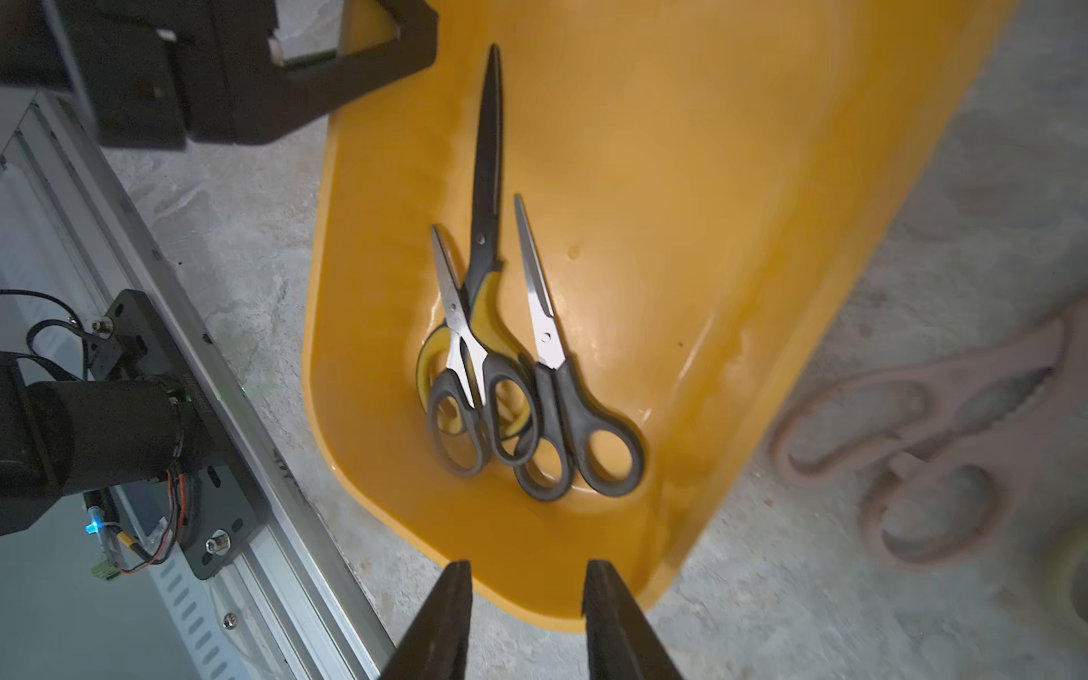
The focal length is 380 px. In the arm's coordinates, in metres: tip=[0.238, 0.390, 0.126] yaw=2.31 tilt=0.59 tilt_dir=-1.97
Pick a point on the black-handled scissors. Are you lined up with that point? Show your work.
Black-handled scissors: at (572, 416)
Spot straight below the gripper: (587, 478)
Gap right in the picture ~ -0.006 m
Gap up in the picture ~ 0.027 m
Picture right, in the arm's axes = (cos(yaw), sin(yaw)) = (cos(2.31), sin(2.31)) = (-0.674, 0.739)
Picture up, in the arm's axes = (-sin(yaw), cos(yaw)) = (-0.739, -0.674)
Move = gap right * picture right + gap up * picture up = -0.006 * (-0.674, 0.739) + 0.027 * (-0.739, -0.674) = (-0.016, -0.023) m
New position = tip + move = (0.238, 0.390) + (-0.016, -0.023) = (0.222, 0.367) m
Length of the move = sqrt((-0.016)**2 + (-0.023)**2) = 0.028 m
Lined up (within 0.02 m)? 0.028 >= 0.02, so no
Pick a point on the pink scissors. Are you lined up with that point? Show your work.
Pink scissors: at (957, 383)
Spot straight below the gripper: (587, 478)
Gap right in the picture ~ 0.150 m
Gap up in the picture ~ 0.043 m
Picture right, in the arm's axes = (cos(yaw), sin(yaw)) = (cos(2.31), sin(2.31)) = (-0.674, 0.739)
Picture up, in the arm's axes = (-sin(yaw), cos(yaw)) = (-0.739, -0.674)
Move = gap right * picture right + gap up * picture up = 0.150 * (-0.674, 0.739) + 0.043 * (-0.739, -0.674) = (-0.133, 0.082) m
New position = tip + move = (0.238, 0.390) + (-0.133, 0.082) = (0.105, 0.472) m
Length of the move = sqrt((-0.133)**2 + 0.082**2) = 0.156 m
Lined up (within 0.02 m)? 0.156 >= 0.02, so no
